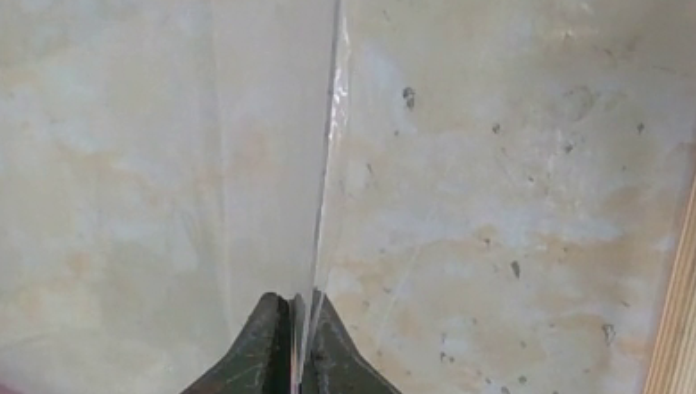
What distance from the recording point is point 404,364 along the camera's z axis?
0.250 meters

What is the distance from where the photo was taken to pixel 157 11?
0.244m

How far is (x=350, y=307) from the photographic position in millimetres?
252

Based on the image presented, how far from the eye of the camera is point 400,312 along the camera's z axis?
243mm

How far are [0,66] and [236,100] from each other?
110mm

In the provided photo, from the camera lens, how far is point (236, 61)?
237 millimetres

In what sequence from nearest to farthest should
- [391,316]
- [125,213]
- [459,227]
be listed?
1. [459,227]
2. [391,316]
3. [125,213]

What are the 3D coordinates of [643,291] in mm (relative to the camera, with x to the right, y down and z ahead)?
(76, 25, 203)

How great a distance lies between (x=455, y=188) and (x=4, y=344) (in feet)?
0.830

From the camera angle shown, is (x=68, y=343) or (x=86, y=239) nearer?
(x=86, y=239)

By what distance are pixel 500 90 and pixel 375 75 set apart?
36 millimetres

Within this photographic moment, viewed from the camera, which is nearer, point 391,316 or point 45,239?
point 391,316

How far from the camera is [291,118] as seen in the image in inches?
9.26

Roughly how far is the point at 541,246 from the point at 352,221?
5.8 centimetres

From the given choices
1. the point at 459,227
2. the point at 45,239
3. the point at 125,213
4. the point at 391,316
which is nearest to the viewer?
the point at 459,227

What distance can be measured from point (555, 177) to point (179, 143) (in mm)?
126

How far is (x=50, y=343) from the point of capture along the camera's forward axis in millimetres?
342

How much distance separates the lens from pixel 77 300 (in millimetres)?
320

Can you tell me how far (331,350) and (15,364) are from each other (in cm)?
30.6

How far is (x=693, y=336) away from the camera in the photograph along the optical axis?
201 millimetres

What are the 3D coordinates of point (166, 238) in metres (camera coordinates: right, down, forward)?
(-0.067, 0.015, 0.281)

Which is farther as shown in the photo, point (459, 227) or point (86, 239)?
point (86, 239)

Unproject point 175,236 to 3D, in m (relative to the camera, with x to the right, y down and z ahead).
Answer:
(-0.063, 0.014, 0.278)
